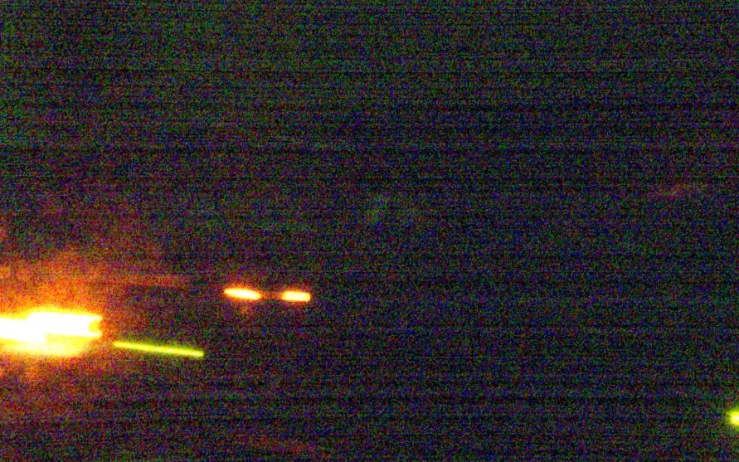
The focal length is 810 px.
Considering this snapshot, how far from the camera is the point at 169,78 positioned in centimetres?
348

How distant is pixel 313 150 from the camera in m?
2.88

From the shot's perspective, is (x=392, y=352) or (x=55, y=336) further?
(x=55, y=336)

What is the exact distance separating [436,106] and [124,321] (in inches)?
89.1

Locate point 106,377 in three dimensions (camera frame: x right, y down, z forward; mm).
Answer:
(-1201, 652, 3951)

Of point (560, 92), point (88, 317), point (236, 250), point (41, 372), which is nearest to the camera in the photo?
point (560, 92)

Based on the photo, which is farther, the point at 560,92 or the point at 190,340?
the point at 190,340

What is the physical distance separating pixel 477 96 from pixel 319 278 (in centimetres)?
91

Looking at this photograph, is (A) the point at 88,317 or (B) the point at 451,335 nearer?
(B) the point at 451,335

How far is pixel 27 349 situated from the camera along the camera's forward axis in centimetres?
452

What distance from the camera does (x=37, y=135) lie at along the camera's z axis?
12.8 ft

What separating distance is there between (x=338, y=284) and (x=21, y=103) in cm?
199

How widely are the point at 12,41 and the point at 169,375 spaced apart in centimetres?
169

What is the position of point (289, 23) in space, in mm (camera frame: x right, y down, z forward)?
(-284, -728, 3007)

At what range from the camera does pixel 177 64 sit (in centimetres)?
346

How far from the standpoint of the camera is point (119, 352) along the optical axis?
4018mm

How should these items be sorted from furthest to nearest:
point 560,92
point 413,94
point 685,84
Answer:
point 413,94, point 560,92, point 685,84

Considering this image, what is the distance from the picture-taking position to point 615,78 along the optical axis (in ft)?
6.77

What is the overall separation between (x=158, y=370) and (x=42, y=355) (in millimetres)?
793

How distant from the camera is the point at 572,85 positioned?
2146 millimetres

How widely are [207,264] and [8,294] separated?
4.15ft

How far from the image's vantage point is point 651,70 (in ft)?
6.61

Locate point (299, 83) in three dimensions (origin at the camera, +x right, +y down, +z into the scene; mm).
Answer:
(-244, -507, 2935)
